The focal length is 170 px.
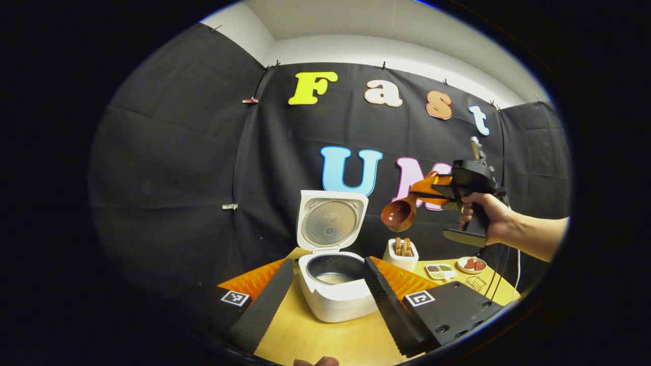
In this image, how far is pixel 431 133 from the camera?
2.537 ft

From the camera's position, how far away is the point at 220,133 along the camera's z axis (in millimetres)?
692

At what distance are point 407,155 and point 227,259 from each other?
126.8cm

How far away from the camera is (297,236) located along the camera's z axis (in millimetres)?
513

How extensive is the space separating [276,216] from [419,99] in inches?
48.08

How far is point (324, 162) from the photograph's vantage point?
2.847 feet

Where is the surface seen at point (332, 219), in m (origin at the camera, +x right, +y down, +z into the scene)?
(0.025, 0.130, 0.547)

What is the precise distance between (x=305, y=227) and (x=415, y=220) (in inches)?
25.52

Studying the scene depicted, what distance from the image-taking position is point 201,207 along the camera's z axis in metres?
0.633

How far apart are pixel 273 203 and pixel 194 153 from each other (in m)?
0.542

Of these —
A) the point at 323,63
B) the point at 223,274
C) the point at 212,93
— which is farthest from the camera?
the point at 323,63

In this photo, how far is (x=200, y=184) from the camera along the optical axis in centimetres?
62.1

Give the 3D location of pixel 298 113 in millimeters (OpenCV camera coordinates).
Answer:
(-162, -489, 865)

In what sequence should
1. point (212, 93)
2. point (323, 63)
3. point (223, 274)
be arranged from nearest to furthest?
point (212, 93), point (223, 274), point (323, 63)

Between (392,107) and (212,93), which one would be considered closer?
(212,93)

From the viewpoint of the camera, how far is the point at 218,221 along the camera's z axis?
74.3 cm

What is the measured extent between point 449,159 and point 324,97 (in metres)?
0.866

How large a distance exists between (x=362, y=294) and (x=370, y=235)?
22.38 inches

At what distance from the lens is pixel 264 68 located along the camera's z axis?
85.3 cm

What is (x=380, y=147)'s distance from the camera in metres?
0.831

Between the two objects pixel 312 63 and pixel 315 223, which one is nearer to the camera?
pixel 315 223

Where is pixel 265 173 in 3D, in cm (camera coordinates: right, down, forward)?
(-35.0, -8.4, 89.4)
